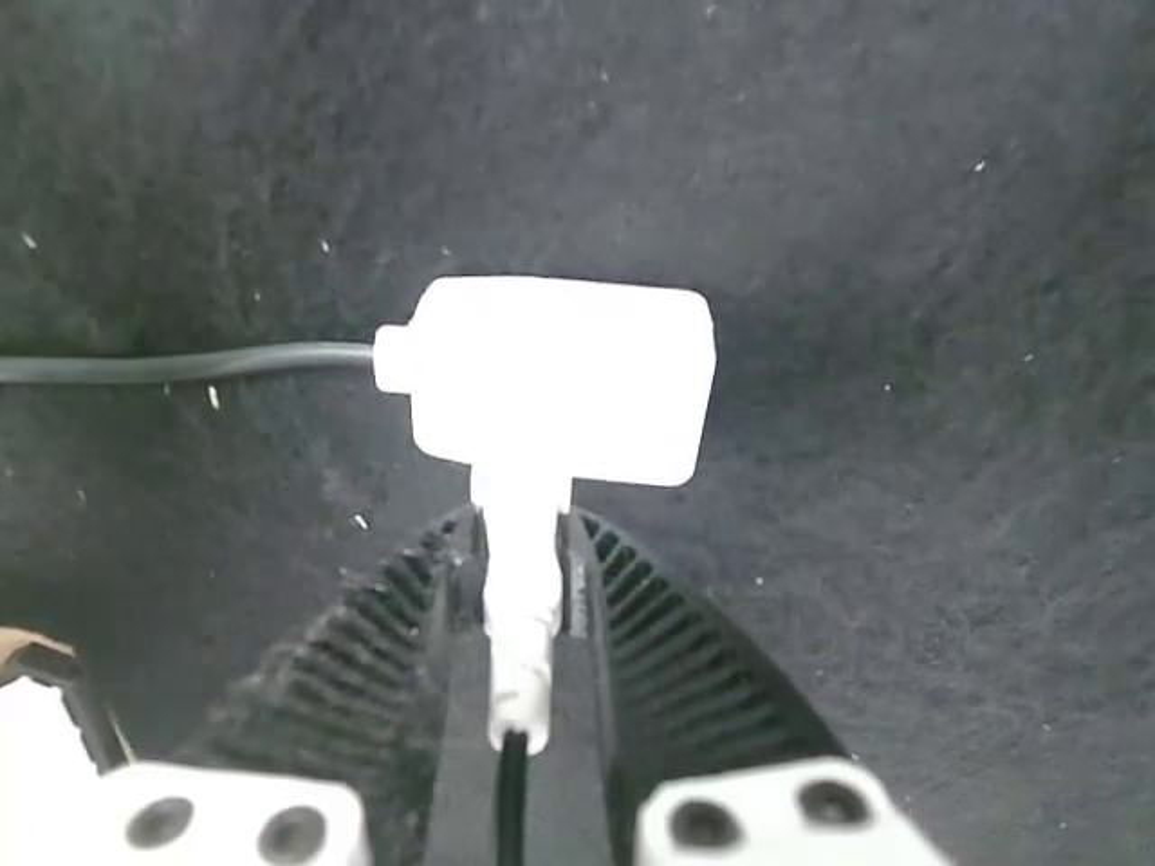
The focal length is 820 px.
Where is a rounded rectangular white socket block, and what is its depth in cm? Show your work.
Pixel: (562, 379)
Endpoints: (376, 362), (710, 390)
Size in pixels = sqrt((710 - 376)^2 + (390 - 362)^2) = 335 px
Real size: about 5.3 cm
Depth = focal length * real size / size in pixels = 820 * 5.3 / 335 = 13.0 cm
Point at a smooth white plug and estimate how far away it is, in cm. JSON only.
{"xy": [520, 632], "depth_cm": 11.8}
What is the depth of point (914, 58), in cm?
11.8
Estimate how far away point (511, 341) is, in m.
0.124
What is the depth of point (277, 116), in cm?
12.7
